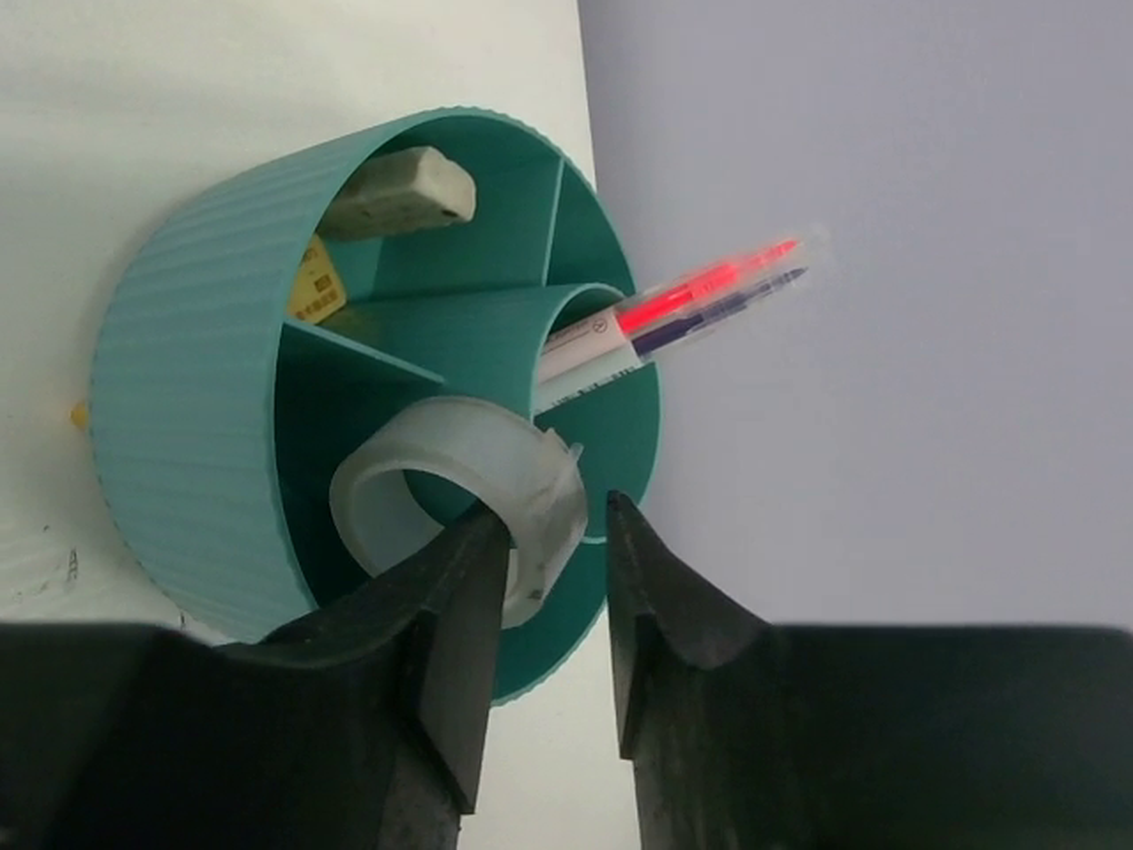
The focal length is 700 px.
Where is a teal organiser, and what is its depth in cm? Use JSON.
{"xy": [231, 406], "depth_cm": 12.5}
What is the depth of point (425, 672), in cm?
7.1
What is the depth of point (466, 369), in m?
0.154
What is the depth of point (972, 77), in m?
0.319
